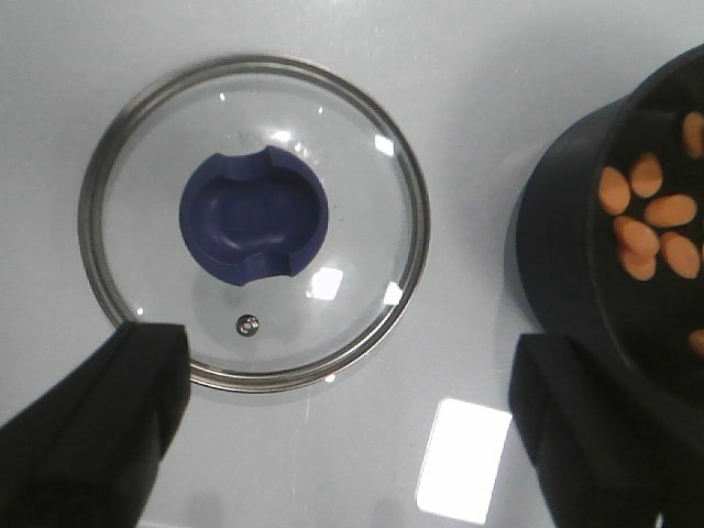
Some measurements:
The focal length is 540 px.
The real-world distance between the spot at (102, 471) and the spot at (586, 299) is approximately 0.188 m.
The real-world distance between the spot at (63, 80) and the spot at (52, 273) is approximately 0.097 m.
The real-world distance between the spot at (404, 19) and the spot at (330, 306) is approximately 0.160 m.
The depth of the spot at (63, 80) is 0.275 m.
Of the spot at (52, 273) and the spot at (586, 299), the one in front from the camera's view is the spot at (586, 299).
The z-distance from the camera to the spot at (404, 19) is 0.294 m.
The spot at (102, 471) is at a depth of 0.070 m.
